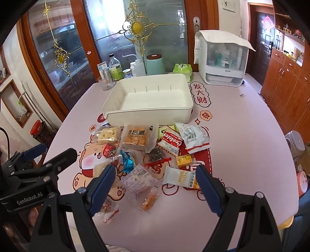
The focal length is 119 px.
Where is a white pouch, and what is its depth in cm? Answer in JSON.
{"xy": [194, 137], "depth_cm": 31.4}
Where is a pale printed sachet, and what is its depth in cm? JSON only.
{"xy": [138, 179], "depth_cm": 27.1}
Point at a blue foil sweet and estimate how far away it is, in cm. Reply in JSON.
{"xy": [127, 161], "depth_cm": 31.4}
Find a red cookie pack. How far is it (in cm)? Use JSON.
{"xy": [171, 144], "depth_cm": 33.3}
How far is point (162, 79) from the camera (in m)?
0.502
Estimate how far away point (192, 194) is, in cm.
26.5
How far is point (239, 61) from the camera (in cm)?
40.6
